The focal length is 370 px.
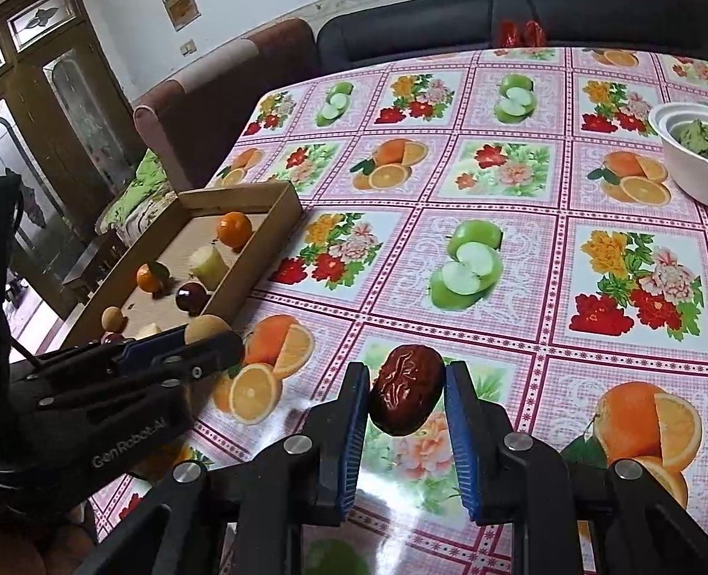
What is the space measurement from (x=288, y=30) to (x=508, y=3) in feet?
3.445

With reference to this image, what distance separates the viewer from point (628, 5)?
73.4 centimetres

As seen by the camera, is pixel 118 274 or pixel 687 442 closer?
pixel 687 442

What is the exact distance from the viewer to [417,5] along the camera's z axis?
1187 mm

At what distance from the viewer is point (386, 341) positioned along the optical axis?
0.791ft

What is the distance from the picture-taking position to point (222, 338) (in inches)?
7.09

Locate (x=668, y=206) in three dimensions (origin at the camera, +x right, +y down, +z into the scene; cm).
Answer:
(24.6, -6.4, 21.3)

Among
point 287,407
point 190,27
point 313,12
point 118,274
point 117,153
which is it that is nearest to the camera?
point 287,407

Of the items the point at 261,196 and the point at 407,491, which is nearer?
the point at 407,491

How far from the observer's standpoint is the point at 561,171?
0.285 metres

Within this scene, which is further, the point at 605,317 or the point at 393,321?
the point at 393,321

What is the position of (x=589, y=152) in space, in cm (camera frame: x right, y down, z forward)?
(22.1, -13.0, 28.8)

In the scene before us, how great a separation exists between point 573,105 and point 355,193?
0.861ft

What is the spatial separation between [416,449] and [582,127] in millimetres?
346

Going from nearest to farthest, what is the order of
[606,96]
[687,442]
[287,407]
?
[687,442] → [287,407] → [606,96]

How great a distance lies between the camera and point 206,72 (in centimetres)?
121.8

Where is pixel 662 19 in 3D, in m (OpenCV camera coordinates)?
(1.011, -0.930, 0.681)

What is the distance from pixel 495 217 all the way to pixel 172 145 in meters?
1.307

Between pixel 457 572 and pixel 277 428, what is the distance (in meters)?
0.138

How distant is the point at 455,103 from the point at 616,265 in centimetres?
28.1

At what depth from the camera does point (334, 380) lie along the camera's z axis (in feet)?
0.768

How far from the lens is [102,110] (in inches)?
94.95

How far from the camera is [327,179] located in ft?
1.331
